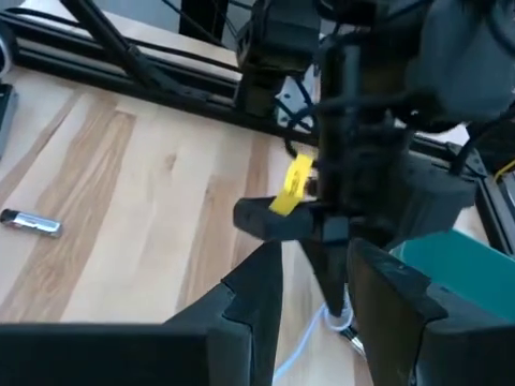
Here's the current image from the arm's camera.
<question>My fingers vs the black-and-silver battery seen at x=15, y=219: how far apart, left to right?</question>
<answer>It comes to 25.3 centimeters left.</answer>
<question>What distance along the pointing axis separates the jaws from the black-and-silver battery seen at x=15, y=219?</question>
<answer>About 18.8 centimeters.</answer>
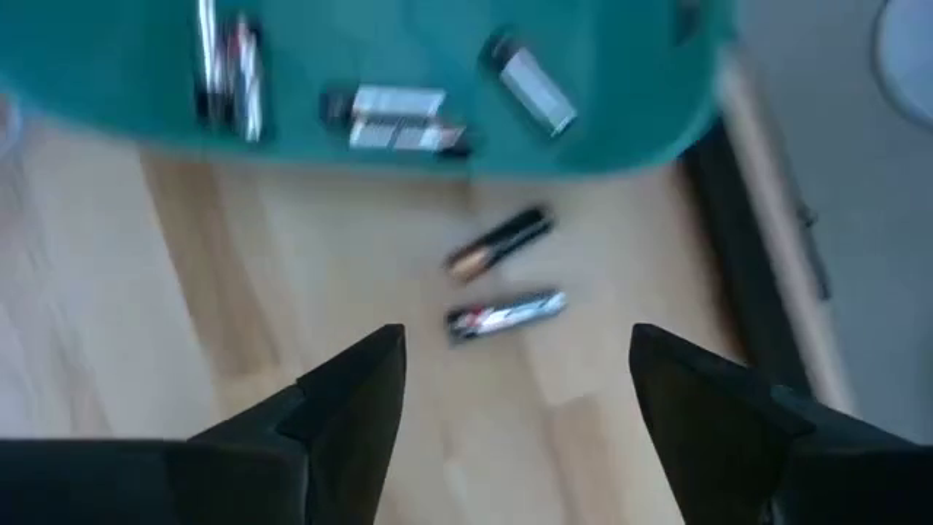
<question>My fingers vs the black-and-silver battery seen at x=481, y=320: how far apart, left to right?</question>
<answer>It comes to 0.7 centimeters left.</answer>
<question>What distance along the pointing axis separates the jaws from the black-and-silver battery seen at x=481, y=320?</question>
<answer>About 7.9 centimeters.</answer>
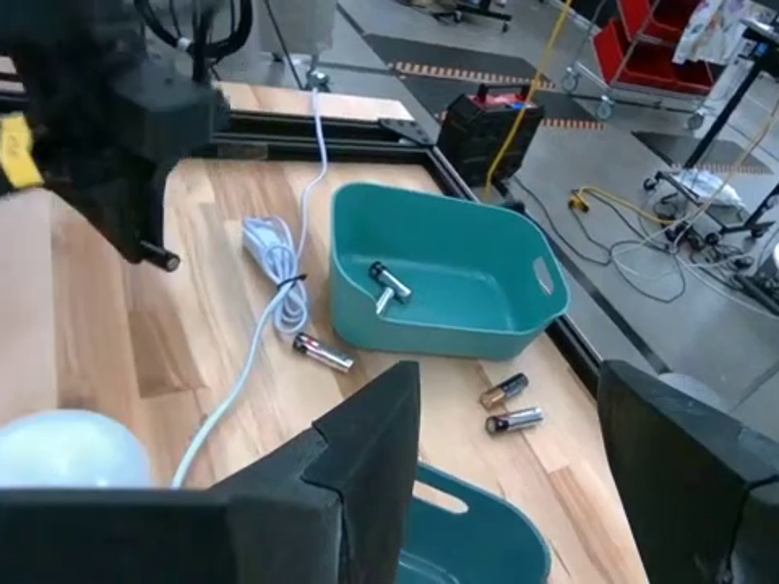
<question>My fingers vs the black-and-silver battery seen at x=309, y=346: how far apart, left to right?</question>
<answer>It comes to 12.9 centimeters left.</answer>
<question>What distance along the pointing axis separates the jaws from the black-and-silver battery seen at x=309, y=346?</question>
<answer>About 27.7 centimeters.</answer>
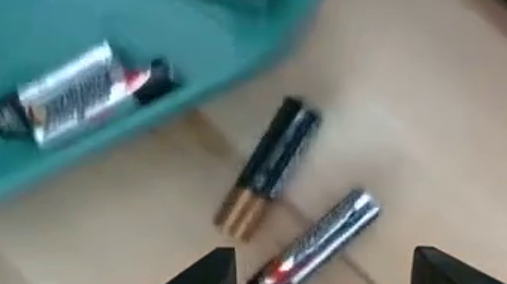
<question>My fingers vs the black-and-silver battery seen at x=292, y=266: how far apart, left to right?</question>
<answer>It comes to 0.6 centimeters left.</answer>
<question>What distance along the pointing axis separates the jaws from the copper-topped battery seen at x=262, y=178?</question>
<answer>About 4.7 centimeters.</answer>
